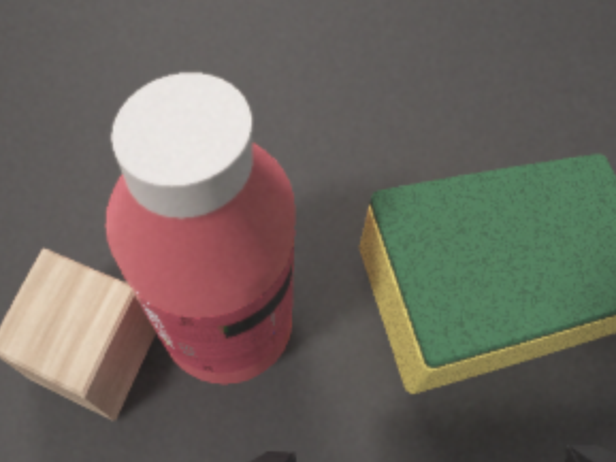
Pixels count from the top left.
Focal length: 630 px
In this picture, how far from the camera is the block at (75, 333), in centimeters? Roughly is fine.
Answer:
Roughly 19 cm.
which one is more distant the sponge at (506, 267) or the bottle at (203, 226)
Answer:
the sponge
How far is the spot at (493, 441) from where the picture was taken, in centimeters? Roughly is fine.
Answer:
Estimated at 21 cm.
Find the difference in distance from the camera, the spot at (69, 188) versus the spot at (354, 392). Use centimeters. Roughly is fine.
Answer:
By about 4 cm.
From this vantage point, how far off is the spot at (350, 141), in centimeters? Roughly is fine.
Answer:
Approximately 27 cm.
